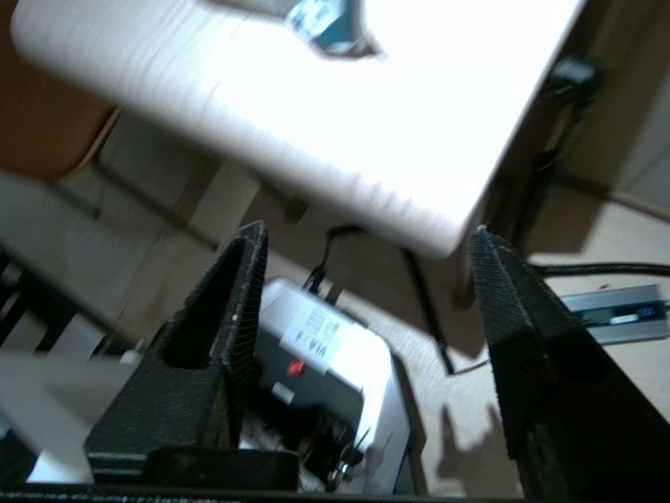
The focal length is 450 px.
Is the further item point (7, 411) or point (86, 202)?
point (86, 202)

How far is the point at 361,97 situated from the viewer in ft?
1.00

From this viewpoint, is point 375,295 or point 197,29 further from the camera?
point 375,295

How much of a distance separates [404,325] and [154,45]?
764 millimetres

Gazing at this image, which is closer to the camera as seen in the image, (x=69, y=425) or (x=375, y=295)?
(x=69, y=425)

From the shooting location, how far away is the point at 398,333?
985 millimetres

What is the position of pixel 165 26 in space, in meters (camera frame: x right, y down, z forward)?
(-0.139, -0.184, 0.366)

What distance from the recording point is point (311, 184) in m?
0.32

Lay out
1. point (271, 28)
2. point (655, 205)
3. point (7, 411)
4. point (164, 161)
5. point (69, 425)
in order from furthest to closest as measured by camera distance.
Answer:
point (164, 161) > point (655, 205) > point (271, 28) > point (69, 425) > point (7, 411)

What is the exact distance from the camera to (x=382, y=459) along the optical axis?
2.361ft

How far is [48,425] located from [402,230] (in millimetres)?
259

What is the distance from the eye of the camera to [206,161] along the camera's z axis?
1.21 m

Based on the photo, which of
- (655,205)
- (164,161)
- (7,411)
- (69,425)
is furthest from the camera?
(164,161)

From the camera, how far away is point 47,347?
533mm

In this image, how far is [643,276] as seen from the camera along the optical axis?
88.1 centimetres

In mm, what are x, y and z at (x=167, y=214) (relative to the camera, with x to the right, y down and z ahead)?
(-453, -99, 1213)

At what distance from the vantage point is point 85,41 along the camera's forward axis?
389 millimetres

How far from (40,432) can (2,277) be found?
0.40 meters

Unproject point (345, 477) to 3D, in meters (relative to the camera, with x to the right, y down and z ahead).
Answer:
(0.016, 0.367, 0.728)

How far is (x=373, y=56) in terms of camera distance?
1.017ft

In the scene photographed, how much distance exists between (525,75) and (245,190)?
3.106ft

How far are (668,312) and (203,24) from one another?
37.06 inches

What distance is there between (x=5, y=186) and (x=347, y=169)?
1.51 metres
